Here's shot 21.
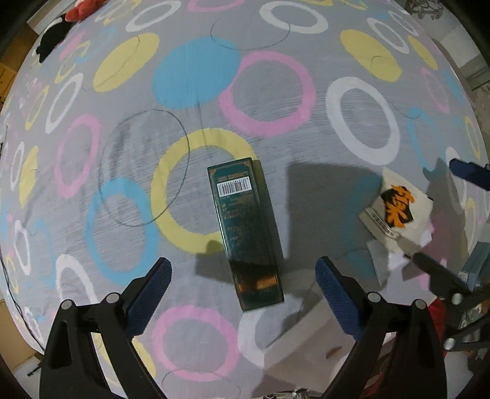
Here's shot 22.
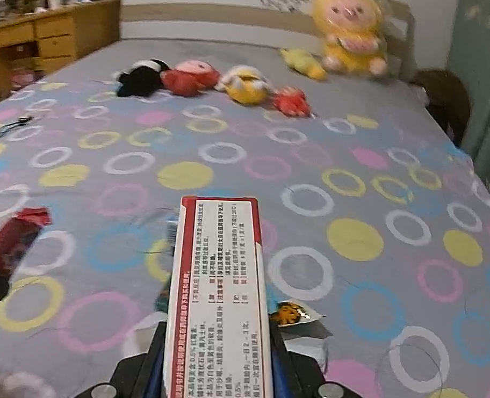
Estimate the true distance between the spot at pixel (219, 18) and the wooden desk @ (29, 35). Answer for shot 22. Roughly 117.0 cm
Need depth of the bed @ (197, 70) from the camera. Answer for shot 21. Roughly 15.4 cm
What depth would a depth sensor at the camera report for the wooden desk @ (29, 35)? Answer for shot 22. Roughly 154.7 cm
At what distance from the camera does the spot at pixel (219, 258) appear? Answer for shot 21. Roughly 15.0 cm
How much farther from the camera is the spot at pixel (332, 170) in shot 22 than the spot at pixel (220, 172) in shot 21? 60.9 cm
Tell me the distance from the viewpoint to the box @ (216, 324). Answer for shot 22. Roughly 10.1 cm
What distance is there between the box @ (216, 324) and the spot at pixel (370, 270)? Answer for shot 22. Roughly 45.9 cm
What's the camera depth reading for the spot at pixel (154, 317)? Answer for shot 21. Roughly 14.7 cm
